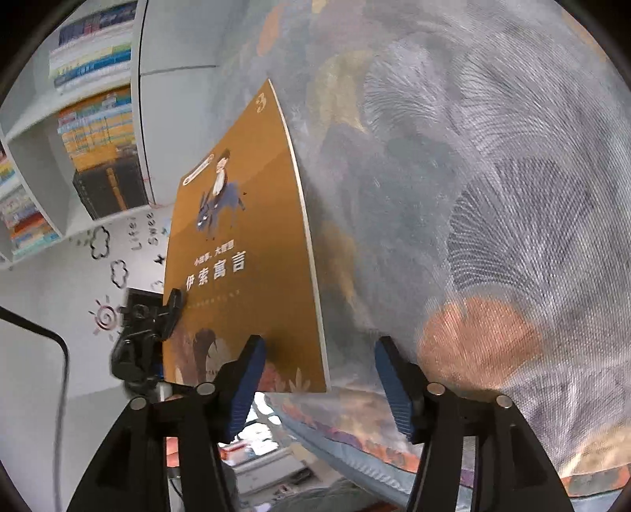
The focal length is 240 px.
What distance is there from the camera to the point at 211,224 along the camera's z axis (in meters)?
0.18

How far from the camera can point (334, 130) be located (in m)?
0.11

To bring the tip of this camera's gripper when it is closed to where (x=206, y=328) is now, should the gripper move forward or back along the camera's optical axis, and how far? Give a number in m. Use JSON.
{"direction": "forward", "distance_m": 0.028}

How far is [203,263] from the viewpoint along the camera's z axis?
17.5 cm

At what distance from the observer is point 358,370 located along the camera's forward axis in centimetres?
14.7

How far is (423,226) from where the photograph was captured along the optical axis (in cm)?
8.3

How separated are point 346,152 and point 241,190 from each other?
0.09 meters

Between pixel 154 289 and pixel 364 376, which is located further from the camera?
pixel 154 289

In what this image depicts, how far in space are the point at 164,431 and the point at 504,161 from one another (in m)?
0.14

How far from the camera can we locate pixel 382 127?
0.272 feet

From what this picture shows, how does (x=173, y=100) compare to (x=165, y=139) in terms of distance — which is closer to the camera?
(x=173, y=100)

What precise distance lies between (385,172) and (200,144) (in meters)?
0.65

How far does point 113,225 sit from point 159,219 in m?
0.46

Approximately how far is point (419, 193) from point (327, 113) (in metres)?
0.07

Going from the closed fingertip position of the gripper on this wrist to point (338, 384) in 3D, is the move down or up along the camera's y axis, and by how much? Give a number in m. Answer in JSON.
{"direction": "down", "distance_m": 0.046}

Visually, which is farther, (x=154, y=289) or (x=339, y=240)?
(x=154, y=289)

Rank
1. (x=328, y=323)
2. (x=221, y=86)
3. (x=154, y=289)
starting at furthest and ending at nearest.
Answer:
(x=154, y=289), (x=221, y=86), (x=328, y=323)

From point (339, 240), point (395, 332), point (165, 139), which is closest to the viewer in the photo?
point (395, 332)

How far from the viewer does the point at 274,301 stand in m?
0.13

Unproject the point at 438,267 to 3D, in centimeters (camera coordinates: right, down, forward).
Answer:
(4.4, -0.4, 8.2)

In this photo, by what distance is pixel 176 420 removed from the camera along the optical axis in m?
0.07

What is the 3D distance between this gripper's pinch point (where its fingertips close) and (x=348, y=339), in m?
0.03

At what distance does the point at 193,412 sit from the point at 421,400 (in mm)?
78

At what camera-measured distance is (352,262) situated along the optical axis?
12.7 centimetres

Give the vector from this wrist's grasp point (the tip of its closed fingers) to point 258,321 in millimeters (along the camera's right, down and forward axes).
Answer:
(-35, -12, 3)

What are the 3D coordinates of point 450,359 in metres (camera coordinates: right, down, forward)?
(0.054, 0.033, 0.085)

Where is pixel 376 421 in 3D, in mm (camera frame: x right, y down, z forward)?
(41, 100, 148)
